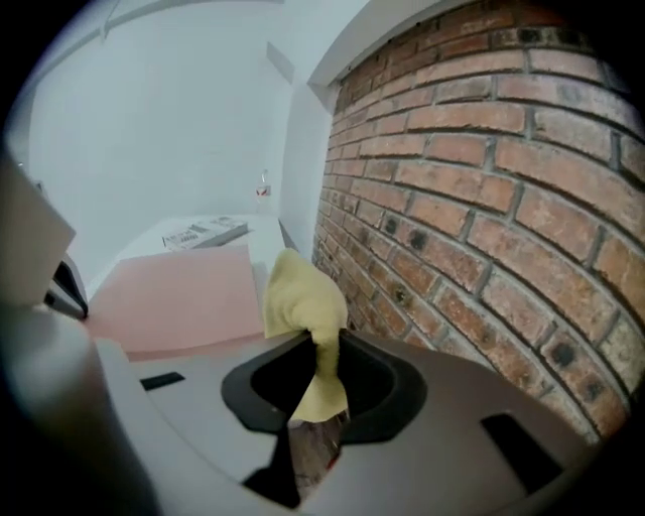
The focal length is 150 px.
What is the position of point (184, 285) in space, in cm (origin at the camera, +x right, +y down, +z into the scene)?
(-21.7, 4.5, 18.5)

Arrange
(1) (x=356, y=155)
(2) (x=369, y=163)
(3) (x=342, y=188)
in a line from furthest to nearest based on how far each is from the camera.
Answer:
(3) (x=342, y=188) > (1) (x=356, y=155) > (2) (x=369, y=163)

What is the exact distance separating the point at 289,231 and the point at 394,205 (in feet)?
1.979

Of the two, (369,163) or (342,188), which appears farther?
(342,188)

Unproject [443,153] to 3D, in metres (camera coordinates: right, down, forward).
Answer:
(0.205, -0.177, 0.192)

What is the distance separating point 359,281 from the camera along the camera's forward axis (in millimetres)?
450

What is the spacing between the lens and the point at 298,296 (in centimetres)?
11.1

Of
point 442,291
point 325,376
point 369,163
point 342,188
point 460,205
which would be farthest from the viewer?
point 342,188

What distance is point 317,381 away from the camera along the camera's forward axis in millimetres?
99

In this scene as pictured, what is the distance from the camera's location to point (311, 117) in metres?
0.558

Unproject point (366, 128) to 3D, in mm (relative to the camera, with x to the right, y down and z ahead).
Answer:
(126, -389, 373)

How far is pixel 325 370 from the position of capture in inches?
3.83

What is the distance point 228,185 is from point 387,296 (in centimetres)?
85.8

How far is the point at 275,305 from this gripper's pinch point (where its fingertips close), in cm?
3.8

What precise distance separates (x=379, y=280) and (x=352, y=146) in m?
0.446

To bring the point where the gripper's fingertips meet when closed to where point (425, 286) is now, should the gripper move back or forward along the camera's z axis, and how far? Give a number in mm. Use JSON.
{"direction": "forward", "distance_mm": 142}

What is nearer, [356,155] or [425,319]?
[425,319]

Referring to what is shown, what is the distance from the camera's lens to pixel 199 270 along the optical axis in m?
0.221

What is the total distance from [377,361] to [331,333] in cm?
3.7

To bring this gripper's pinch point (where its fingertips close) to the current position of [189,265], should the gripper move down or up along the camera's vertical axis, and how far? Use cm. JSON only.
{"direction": "up", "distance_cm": 3.6}

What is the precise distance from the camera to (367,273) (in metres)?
0.415

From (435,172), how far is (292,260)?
0.930 feet

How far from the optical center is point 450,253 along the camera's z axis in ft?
0.668

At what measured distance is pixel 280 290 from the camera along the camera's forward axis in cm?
12.0

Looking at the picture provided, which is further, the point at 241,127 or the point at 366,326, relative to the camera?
the point at 241,127

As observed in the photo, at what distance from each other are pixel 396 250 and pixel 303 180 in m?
0.590

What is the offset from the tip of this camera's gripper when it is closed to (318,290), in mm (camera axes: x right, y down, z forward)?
(3, -27, 5)
